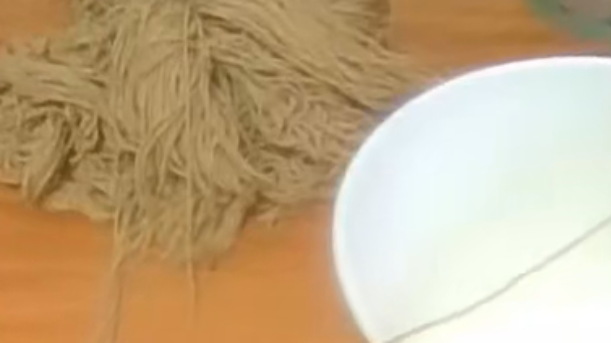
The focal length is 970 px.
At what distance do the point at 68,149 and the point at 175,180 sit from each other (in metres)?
0.066

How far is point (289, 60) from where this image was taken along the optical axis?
482 mm

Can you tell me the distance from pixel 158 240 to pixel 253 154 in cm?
6.4

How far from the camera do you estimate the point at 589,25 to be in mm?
576

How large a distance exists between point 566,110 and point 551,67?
16 millimetres

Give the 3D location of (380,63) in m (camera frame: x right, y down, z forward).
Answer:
(0.037, -0.054, 0.492)

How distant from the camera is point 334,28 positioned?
0.500 m

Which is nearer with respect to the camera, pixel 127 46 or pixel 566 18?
pixel 127 46

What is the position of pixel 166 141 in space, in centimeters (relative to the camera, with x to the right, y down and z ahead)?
(-6.5, -1.4, 45.4)

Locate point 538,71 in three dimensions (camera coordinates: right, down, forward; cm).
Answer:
(8.1, -3.5, 34.0)

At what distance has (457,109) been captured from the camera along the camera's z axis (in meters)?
0.333

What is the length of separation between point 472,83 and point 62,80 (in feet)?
0.759

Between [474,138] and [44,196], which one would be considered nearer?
[474,138]

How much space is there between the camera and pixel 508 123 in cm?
33.4

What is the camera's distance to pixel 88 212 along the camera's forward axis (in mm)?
483

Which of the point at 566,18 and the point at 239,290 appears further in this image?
the point at 566,18

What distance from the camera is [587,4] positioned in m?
0.566

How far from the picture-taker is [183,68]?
1.494 feet

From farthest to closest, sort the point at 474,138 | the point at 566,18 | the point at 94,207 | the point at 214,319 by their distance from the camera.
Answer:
the point at 566,18 > the point at 94,207 > the point at 214,319 > the point at 474,138

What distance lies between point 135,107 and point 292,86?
7.7 centimetres

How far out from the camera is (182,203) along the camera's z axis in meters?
0.460

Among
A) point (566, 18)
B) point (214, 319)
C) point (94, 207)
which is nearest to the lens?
point (214, 319)

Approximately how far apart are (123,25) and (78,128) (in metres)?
0.058
